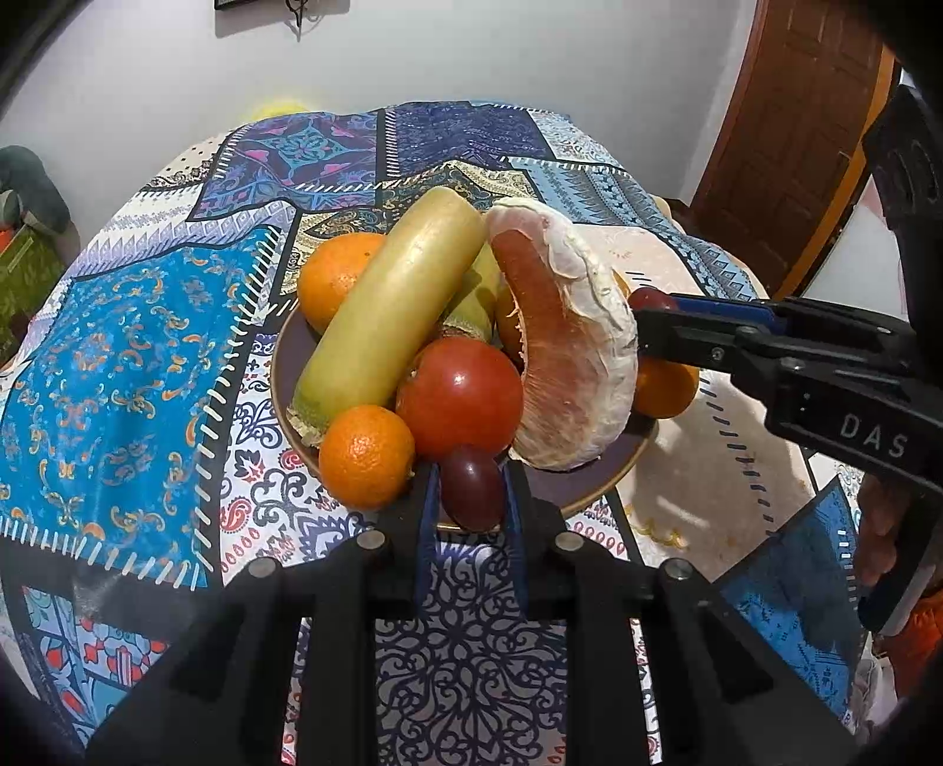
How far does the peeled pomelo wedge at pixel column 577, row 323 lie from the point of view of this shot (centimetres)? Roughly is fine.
It's roughly 12 cm from the lens.
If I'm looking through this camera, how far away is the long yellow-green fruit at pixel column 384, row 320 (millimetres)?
128 mm, roughly.
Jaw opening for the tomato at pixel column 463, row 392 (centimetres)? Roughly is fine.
About 5 cm across.
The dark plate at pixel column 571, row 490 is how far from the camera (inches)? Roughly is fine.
It's about 5 in away.
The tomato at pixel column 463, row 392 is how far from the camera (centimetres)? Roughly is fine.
The camera is 12 cm from the tomato at pixel column 463, row 392.
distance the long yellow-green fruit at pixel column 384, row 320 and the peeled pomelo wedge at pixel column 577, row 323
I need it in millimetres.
Approximately 68 mm.
